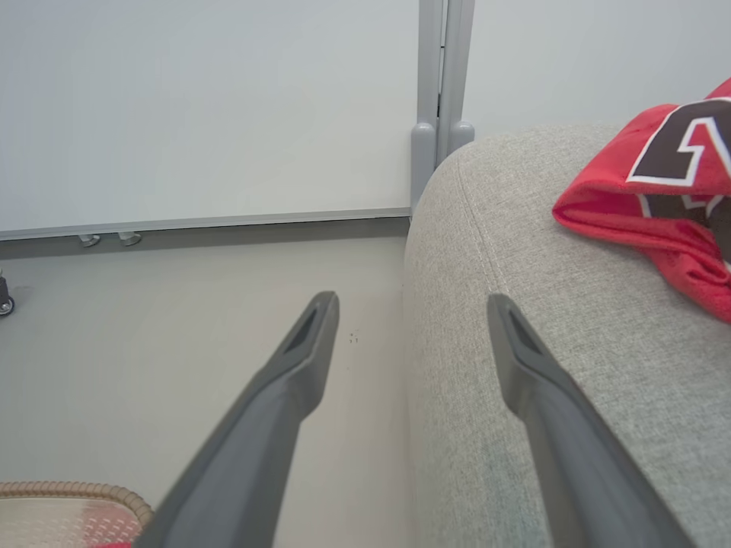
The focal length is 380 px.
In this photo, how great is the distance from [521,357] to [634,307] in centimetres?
10.4

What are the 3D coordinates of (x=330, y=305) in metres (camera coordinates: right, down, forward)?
(-0.009, 0.009, 0.101)

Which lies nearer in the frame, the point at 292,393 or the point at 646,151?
the point at 292,393

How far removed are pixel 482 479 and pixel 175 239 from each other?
31.46 inches

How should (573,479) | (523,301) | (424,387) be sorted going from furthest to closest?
(424,387), (523,301), (573,479)

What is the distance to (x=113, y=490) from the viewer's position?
305mm

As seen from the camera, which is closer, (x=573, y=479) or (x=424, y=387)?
(x=573, y=479)

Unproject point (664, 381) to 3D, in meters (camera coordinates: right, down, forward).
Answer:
(0.108, 0.039, 0.125)

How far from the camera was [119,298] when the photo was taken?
2.239 feet

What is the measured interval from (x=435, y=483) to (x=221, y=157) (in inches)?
23.83

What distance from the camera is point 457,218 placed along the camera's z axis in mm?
258

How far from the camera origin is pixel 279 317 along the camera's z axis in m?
0.624

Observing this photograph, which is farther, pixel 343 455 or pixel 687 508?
pixel 343 455

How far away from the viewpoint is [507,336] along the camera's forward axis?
0.088m

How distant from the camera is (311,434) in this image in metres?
0.475

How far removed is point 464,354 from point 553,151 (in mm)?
171

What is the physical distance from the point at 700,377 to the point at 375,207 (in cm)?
61.4

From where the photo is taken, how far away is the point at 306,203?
69.7 cm

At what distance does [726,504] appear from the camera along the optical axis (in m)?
0.096

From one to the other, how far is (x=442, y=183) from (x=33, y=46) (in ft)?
1.987

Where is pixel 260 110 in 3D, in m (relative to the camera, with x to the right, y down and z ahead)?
(-0.161, -0.252, 0.585)

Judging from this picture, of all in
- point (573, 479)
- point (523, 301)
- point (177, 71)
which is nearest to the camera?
point (573, 479)

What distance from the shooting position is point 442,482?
0.583ft
